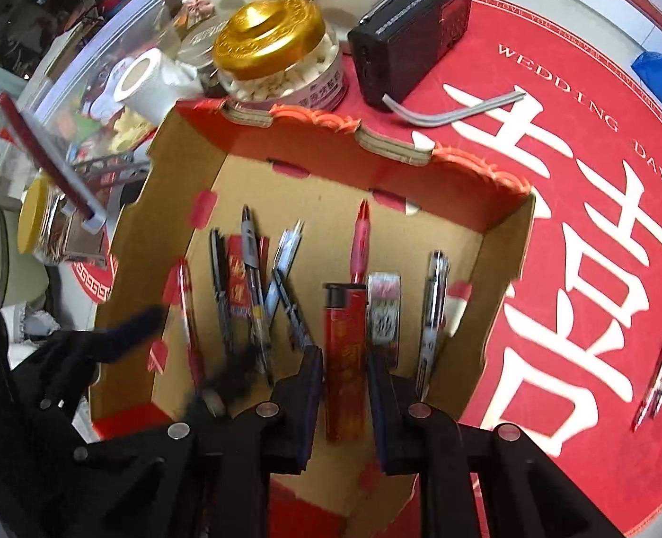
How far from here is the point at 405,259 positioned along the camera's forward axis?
207 millimetres

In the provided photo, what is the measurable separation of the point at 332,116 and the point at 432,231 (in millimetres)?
111

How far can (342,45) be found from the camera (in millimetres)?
218

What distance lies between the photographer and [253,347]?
0.222m

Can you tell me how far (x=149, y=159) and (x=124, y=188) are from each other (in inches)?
5.94

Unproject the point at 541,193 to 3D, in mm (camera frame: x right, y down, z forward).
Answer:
(171, -63, 188)

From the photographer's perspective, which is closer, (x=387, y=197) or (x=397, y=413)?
(x=397, y=413)

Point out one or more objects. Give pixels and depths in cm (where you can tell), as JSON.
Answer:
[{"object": "red cardboard box", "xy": [314, 117], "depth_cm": 14.4}, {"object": "gold-lidded jar", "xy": [271, 51], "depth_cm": 15.4}, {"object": "yellow-lidded jar", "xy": [35, 226]}, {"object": "black radio", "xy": [413, 37], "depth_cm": 15.7}, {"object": "red lighter", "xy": [345, 349], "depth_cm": 11.3}]

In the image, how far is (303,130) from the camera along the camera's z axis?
0.519ft

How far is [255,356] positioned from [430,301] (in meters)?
0.141

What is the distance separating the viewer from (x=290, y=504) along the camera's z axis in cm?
19.8

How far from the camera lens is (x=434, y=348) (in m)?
0.192

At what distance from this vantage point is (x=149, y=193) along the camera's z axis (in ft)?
0.624

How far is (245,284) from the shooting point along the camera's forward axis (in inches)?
8.84

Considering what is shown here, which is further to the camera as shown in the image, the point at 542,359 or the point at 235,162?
the point at 235,162

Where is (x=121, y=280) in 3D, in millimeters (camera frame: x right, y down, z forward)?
(-167, 8, 189)

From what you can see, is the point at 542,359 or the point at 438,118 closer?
the point at 542,359

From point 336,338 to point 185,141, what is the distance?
0.652 ft
